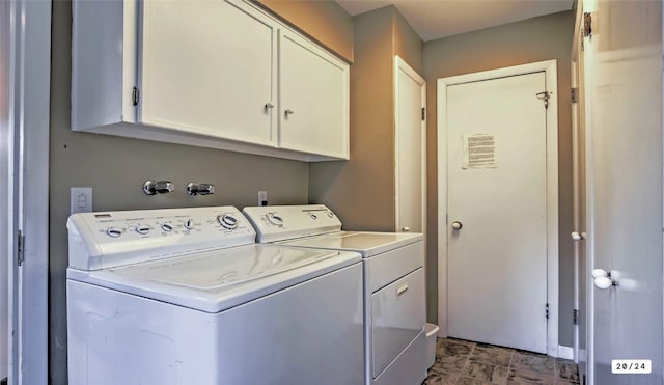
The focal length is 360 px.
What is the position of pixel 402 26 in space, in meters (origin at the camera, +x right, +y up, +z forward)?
(0.47, 1.11, 2.42)

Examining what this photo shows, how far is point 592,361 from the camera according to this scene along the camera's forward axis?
1.45 m

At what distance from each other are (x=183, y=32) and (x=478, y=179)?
2.17 m

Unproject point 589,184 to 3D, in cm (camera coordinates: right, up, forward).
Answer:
(107, 3, 150)

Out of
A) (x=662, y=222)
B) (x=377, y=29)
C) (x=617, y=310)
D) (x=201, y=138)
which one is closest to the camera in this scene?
(x=662, y=222)

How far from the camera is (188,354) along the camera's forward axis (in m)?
0.82

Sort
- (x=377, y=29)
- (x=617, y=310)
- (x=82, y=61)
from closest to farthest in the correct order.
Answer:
(x=617, y=310), (x=82, y=61), (x=377, y=29)

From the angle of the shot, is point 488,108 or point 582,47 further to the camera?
point 488,108

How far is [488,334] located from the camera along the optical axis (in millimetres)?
2637

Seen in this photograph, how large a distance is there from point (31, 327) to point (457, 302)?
251 cm

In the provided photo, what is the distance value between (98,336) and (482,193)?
2.44 meters

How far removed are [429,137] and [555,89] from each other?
34.7 inches

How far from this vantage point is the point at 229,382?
0.82m

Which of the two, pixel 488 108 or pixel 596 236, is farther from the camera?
pixel 488 108

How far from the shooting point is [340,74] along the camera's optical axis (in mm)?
2311

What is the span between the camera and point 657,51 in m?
0.69

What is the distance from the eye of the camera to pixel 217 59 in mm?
1438

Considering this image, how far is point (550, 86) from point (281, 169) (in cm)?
189

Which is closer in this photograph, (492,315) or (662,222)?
(662,222)

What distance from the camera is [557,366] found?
229 cm

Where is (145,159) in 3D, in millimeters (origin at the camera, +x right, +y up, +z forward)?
(-755, 135, 1465)

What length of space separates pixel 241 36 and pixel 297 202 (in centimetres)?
110

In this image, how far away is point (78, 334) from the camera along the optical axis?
1.12m
